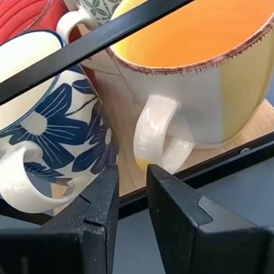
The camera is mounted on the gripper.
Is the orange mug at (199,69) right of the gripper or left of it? right
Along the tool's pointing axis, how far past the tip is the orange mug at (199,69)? about 1.5 in
